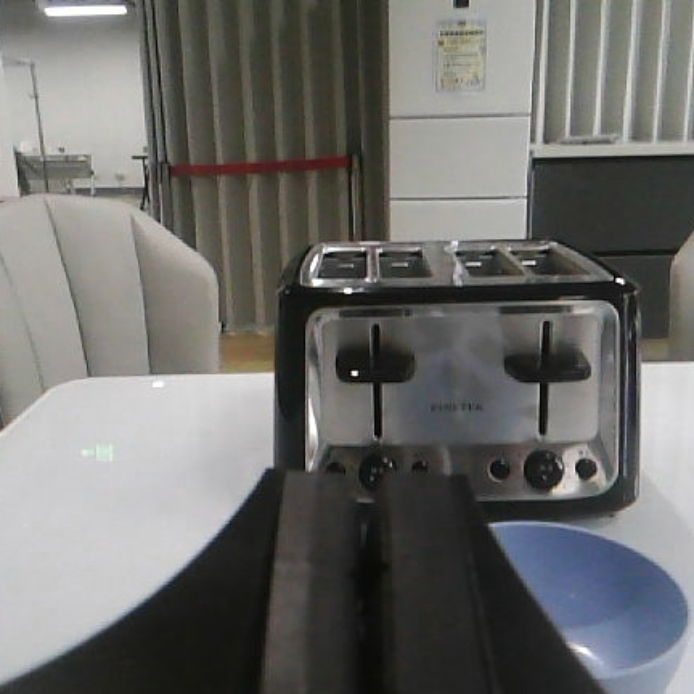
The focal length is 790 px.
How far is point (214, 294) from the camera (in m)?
1.662
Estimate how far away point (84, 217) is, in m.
1.595
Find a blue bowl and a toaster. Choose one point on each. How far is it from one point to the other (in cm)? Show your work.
Blue bowl: at (617, 609), depth ≈ 42.6 cm
Toaster: at (479, 360), depth ≈ 54.0 cm
Difference across the image ≈ 14.4 cm
Depth difference = 54.0 - 42.6 = 11.4 cm
Straight-line distance = √(difference across the image² + depth difference²) = √(14.4² + 11.4²) = 18.4 cm
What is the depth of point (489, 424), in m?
0.552
